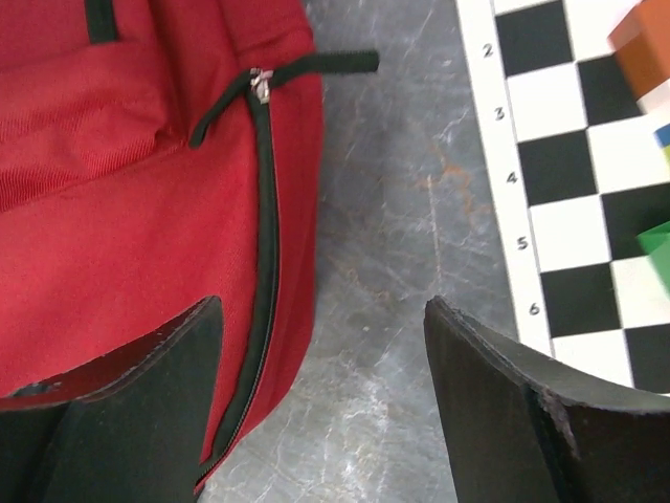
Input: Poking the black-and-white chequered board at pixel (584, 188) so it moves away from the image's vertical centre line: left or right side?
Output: Left
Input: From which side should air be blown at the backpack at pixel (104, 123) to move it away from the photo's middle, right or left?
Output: Right
